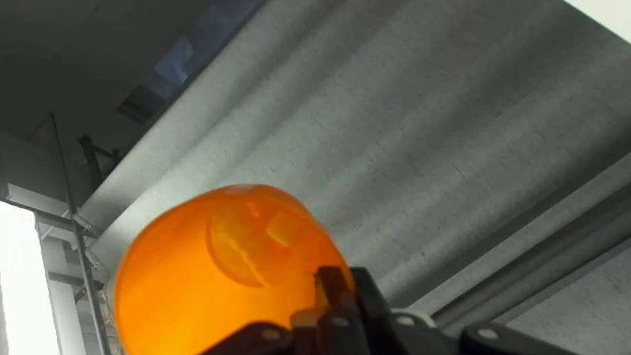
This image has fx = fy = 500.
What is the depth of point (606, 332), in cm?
97.0
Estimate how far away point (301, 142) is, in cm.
159.3
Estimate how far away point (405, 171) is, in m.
1.344
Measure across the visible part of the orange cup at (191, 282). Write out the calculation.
Physical size ~ 7.8 cm
Endpoints: (115, 314), (322, 229)
Apparent size = sqrt((322 - 115)**2 + (314 - 229)**2) = 224 px
